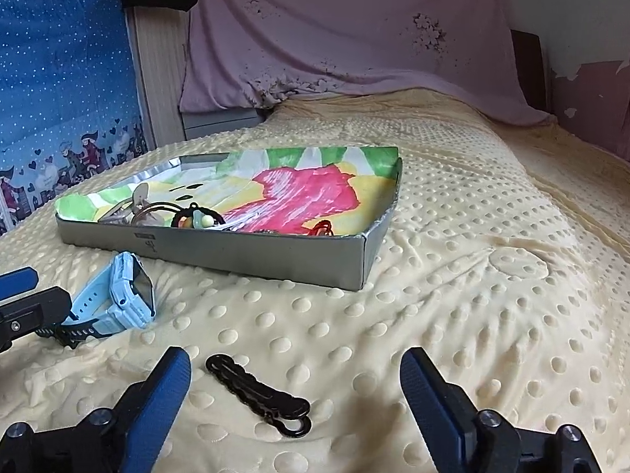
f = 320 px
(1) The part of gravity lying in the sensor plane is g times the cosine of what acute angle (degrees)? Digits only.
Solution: 27
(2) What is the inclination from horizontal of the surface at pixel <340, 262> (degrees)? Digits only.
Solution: 90
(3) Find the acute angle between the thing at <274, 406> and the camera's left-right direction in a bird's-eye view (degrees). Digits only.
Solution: 34
